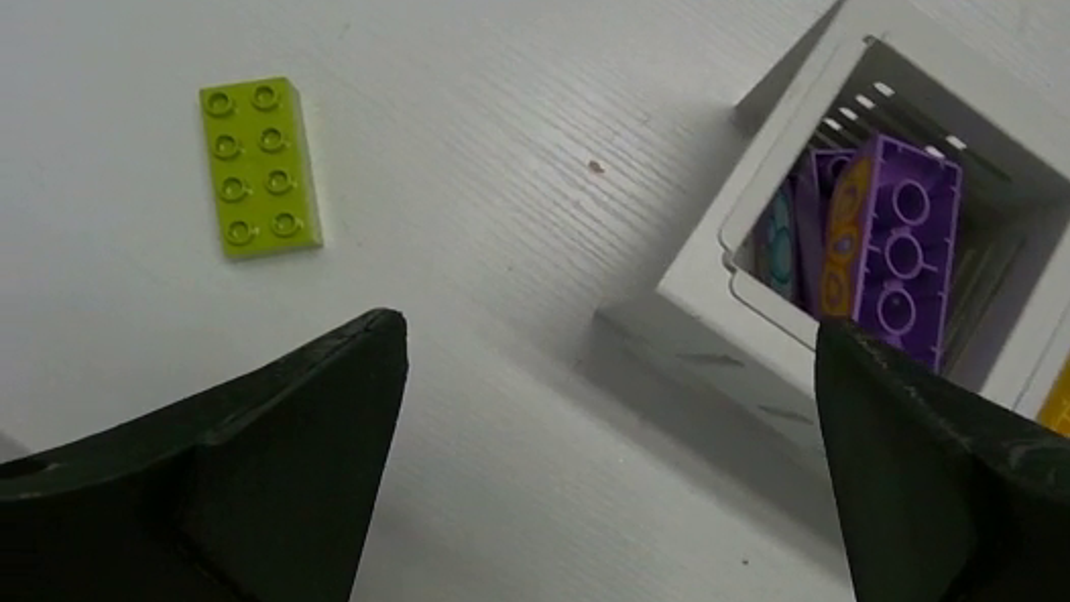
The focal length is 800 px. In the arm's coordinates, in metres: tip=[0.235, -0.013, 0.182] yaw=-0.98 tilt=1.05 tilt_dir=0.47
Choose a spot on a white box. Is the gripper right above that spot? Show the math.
White box: pixel (1060, 228)
Where the gripper would land: (534, 346)
Offset right in the picture ≈ 0.131 m
Offset up in the picture ≈ 0.030 m
Picture right, in the arm's axes = (cos(yaw), sin(yaw)) = (cos(-0.98), sin(-0.98)) = (0.557, -0.830)
Picture up, in the arm's axes = (-sin(yaw), cos(yaw)) = (0.830, 0.557)
Move = offset right × picture right + offset up × picture up = 0.131 × (0.557, -0.830) + 0.030 × (0.830, 0.557) = (0.098, -0.092) m
New position = tip + move = (0.235, -0.013) + (0.098, -0.092) = (0.333, -0.105) m
Distance to move = √(0.098² + (-0.092)²) = 0.134 m
Lined up (within 0.02 m)? 0.134 ≥ 0.02, so no
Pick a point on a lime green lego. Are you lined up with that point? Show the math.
Lime green lego: pixel (255, 139)
Where the gripper would land: (534, 346)
Offset right in the picture ≈ -0.106 m
Offset up in the picture ≈ 0.075 m
Picture right, in the arm's axes = (cos(yaw), sin(yaw)) = (cos(-0.98), sin(-0.98)) = (0.557, -0.830)
Picture up, in the arm's axes = (-sin(yaw), cos(yaw)) = (0.830, 0.557)
Move = offset right × picture right + offset up × picture up = -0.106 × (0.557, -0.830) + 0.075 × (0.830, 0.557) = (0.003, 0.130) m
New position = tip + move = (0.235, -0.013) + (0.003, 0.130) = (0.238, 0.117) m
Distance to move = √(0.003² + 0.130²) = 0.130 m
Lined up (within 0.02 m)? 0.130 ≥ 0.02, so no
